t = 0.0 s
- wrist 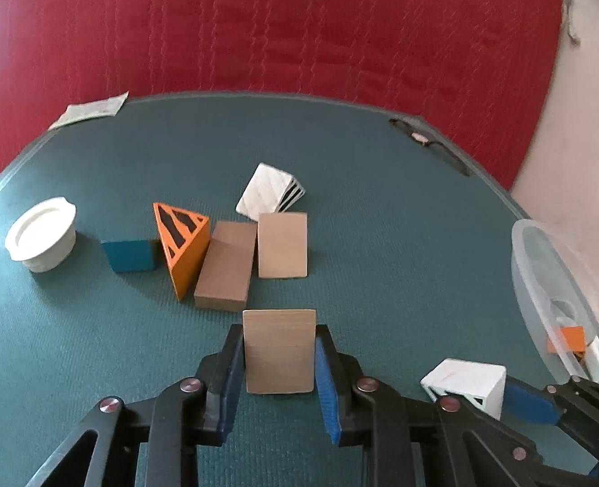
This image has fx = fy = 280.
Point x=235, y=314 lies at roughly 5.5 inches from the camera.
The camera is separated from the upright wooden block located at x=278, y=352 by 4.2 inches.
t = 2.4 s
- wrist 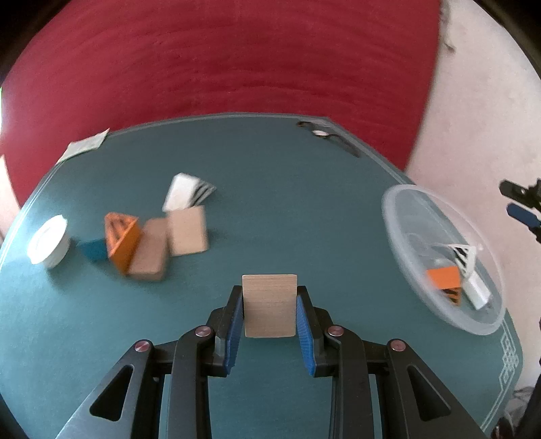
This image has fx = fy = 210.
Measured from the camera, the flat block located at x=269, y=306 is 4.3 inches away.
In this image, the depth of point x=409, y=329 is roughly 5.4 inches.
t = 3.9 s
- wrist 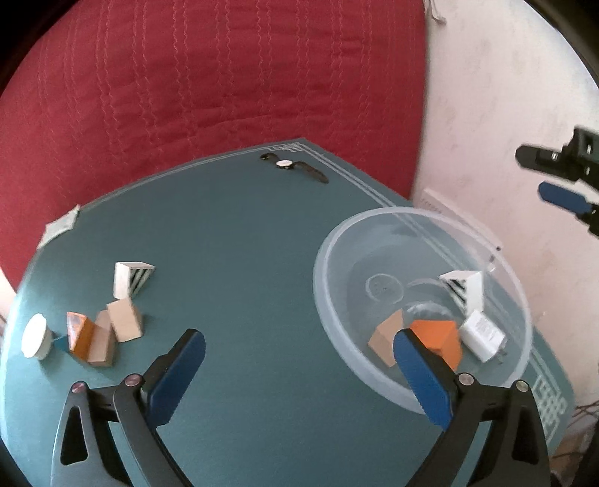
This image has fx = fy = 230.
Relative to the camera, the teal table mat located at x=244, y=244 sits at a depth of 10.1 inches.
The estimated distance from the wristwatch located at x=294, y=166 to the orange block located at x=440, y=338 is 14.8 inches.
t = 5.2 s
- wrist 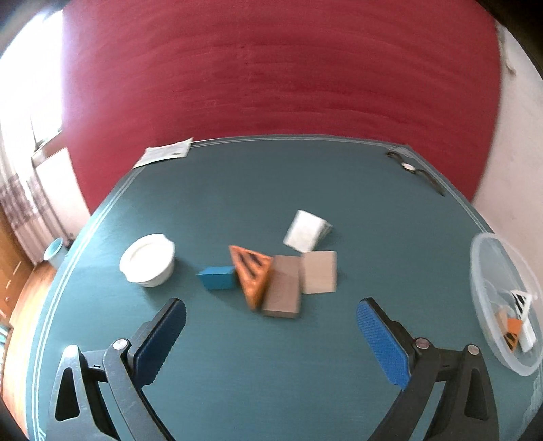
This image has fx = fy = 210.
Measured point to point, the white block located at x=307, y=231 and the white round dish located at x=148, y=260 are 6.8 inches apart.
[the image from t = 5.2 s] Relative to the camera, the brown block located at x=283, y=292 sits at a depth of 6.8 inches.
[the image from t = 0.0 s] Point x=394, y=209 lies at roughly 9.5 inches from the camera.
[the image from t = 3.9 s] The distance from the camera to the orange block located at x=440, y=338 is 5.5 inches.
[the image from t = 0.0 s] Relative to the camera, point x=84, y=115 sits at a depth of 13.1 inches.
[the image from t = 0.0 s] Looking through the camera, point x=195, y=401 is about 2.7 inches away.
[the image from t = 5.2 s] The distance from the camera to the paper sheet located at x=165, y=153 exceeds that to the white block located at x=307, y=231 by 8.6 inches.
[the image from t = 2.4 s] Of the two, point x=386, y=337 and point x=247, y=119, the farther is point x=247, y=119.
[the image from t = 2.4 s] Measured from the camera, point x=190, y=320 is 5.1 inches away.
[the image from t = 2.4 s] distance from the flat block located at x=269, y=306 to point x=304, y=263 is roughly 2.9 inches
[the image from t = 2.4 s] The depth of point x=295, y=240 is 7.6 inches.
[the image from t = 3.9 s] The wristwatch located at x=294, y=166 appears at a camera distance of 16.1 inches.
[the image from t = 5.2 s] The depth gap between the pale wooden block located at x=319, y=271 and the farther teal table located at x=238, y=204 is 3.9 inches.
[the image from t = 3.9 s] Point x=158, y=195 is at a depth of 14.2 inches.
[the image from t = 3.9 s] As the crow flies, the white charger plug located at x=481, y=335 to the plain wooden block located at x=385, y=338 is 3.6 inches.
